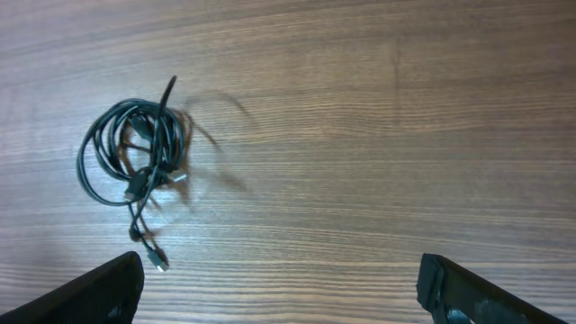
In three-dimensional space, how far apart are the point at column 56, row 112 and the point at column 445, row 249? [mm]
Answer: 463
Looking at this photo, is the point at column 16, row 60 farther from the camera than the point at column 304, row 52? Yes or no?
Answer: yes
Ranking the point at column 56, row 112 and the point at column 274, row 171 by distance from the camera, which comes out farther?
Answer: point at column 56, row 112
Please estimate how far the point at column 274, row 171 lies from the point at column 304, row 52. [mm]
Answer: 133
